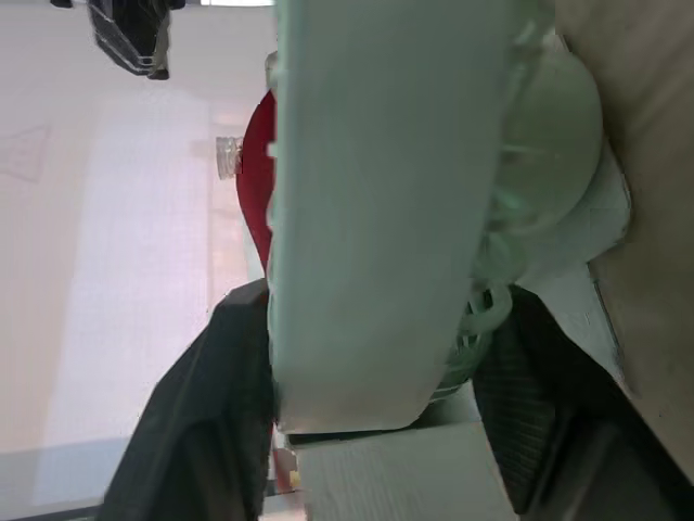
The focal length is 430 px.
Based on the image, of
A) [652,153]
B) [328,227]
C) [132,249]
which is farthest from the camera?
[132,249]

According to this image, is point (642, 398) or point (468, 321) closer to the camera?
point (468, 321)

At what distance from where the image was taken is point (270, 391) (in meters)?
0.07

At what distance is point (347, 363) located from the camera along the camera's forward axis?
6.6 centimetres

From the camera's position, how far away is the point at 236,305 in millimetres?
73

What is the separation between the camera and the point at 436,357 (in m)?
0.07

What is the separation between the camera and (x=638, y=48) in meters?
0.09

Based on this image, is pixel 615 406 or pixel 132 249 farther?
pixel 132 249

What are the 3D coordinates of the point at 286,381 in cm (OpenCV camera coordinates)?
(-1.1, 1.9, 6.8)

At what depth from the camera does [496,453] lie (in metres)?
0.08

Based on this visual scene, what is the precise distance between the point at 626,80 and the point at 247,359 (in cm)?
10.1

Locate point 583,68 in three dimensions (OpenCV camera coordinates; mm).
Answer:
(57, -48, 107)

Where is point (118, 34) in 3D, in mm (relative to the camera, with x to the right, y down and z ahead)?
(-100, -96, 180)

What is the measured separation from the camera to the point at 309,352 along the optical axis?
2.55 inches

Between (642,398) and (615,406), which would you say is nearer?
(615,406)

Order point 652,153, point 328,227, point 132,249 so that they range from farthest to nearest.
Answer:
point 132,249
point 652,153
point 328,227

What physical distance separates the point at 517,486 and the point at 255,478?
0.138 feet

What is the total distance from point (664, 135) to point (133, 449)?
0.11 meters

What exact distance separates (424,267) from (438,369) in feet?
0.06

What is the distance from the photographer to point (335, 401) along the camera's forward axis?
0.234ft

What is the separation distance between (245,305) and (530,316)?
4.8cm

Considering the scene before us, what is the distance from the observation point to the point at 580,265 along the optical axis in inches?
4.63
